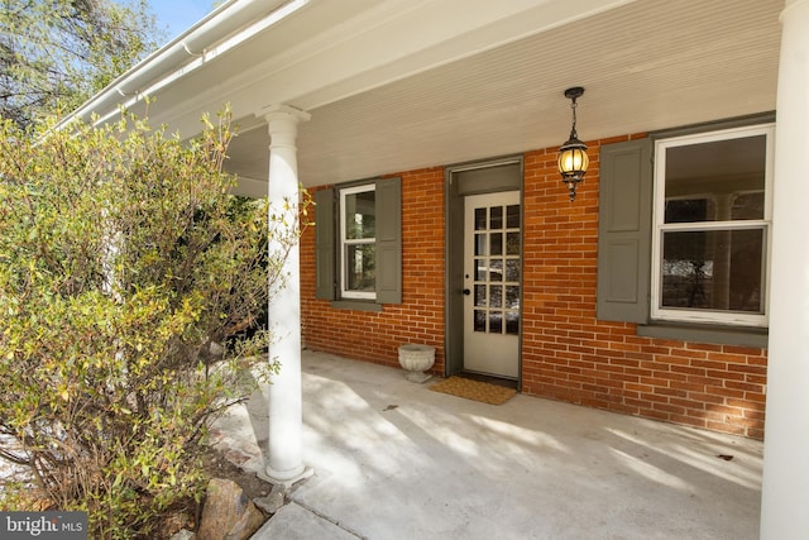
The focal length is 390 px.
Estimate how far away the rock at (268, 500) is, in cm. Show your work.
Endpoints: (259, 508), (284, 493)
Physical span ≈ 15.9 cm
Span in pixels = √((284 - 259)² + (508 - 493)²) = 29 px
Depth = focal length · physical span / span in pixels = 390 · 15.9 / 29 = 213.8 cm
